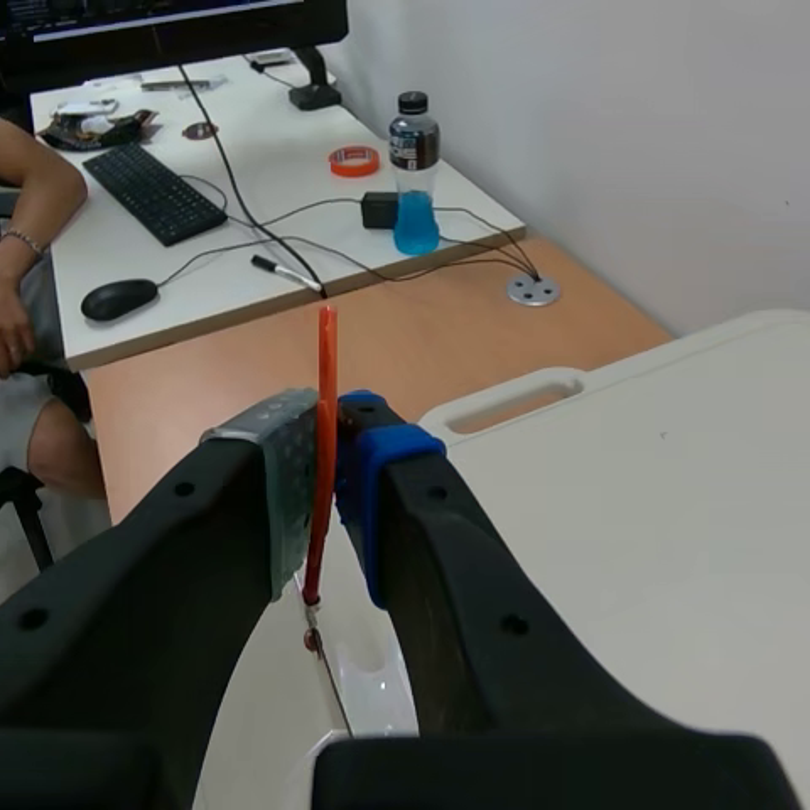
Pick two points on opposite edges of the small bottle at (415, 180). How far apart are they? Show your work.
Physical span ≈ 22.2 cm
Endpoints: (415, 93), (415, 255)
Span in the image = 255 − 93 = 162 px
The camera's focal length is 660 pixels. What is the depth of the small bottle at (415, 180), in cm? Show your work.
Distance = focal length × physical span / span in the image = 660 × 22.2 / 162 = 90.4 cm
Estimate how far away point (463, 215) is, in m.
1.04
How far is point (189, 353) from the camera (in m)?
0.85
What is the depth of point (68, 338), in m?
0.86
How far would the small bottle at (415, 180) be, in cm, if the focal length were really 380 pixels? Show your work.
Distance = focal length × physical span / span in the image = 380 × 22.2 / 162 = 52.1 cm
